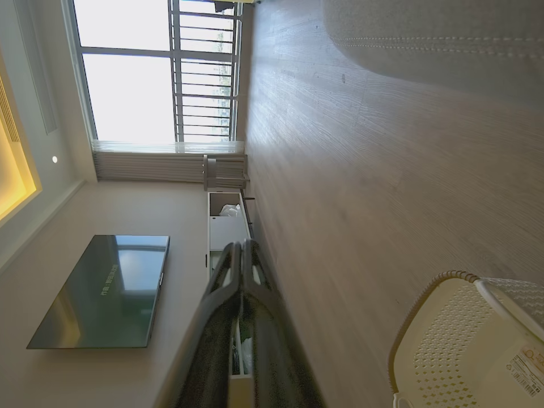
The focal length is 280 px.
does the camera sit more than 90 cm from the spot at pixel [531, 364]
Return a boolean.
false
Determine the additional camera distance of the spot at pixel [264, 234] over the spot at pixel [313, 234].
approximately 105 cm
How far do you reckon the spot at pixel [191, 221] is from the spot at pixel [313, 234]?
approximately 185 cm
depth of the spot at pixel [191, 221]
approximately 289 cm
